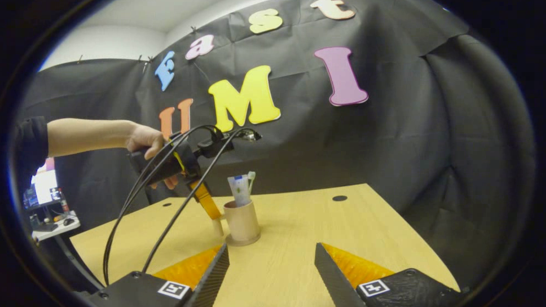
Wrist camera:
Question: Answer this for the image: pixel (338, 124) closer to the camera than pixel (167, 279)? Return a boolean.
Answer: false

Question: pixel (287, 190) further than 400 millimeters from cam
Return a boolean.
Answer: true

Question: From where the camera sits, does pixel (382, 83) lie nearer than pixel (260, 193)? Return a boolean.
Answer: true

